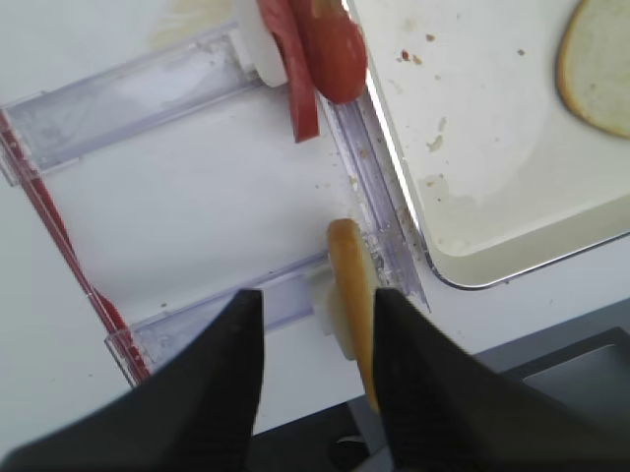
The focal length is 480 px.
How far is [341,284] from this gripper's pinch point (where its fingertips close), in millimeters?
81

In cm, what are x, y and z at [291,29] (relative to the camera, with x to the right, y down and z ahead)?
(-1.0, -7.5, 19.9)

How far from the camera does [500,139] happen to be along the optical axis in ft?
0.89

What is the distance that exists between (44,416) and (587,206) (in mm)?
352

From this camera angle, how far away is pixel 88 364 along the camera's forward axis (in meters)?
0.29

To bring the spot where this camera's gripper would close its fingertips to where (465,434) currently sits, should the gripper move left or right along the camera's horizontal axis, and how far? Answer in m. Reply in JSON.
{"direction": "right", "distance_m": 0.017}

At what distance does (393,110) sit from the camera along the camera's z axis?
0.26 meters

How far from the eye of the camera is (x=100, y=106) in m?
0.25

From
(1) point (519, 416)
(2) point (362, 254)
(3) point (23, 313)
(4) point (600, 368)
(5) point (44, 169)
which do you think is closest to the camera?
(1) point (519, 416)

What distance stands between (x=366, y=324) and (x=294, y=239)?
3.85 inches

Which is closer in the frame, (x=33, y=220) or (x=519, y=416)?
(x=519, y=416)

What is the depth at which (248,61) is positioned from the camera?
207mm

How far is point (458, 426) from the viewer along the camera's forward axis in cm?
6.2

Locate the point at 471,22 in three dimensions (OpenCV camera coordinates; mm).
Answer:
(80, -99, 251)

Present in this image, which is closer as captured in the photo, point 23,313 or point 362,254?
point 362,254

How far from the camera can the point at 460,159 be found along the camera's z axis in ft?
0.90

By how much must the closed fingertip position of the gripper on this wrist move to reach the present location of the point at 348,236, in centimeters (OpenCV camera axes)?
(1.3, -1.8, 9.2)

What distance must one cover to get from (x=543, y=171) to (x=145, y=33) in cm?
22.9

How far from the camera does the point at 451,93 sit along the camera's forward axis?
26.1 centimetres

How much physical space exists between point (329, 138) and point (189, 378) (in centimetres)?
20.1

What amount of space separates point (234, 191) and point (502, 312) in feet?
0.60

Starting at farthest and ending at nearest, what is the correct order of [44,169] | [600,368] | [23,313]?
[600,368] > [23,313] > [44,169]

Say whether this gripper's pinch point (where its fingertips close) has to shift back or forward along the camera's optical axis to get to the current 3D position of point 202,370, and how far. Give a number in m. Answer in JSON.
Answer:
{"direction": "back", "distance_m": 0.042}

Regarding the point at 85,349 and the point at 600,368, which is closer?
the point at 85,349

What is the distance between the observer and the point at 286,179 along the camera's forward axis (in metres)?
0.27

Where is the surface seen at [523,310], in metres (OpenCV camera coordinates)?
(0.131, 0.062, 0.308)

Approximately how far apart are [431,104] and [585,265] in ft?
0.47
